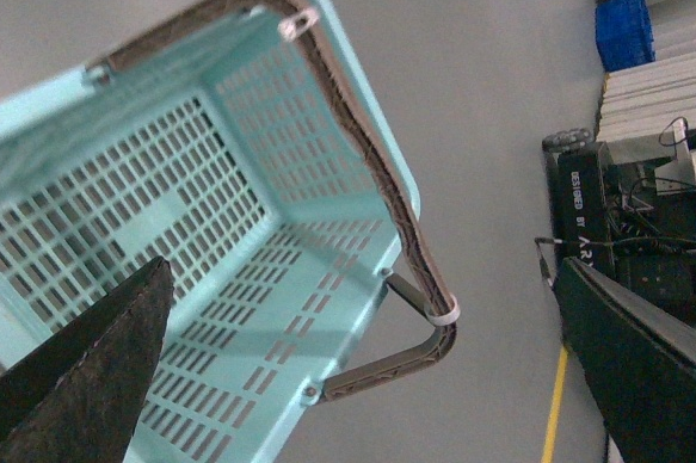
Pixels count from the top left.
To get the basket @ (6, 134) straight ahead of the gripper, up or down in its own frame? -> down
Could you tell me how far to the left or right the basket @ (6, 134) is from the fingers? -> left 0.168 m
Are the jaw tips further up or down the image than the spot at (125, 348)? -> up
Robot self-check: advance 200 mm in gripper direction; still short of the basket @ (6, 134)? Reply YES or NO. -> NO
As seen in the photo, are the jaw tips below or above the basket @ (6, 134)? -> below
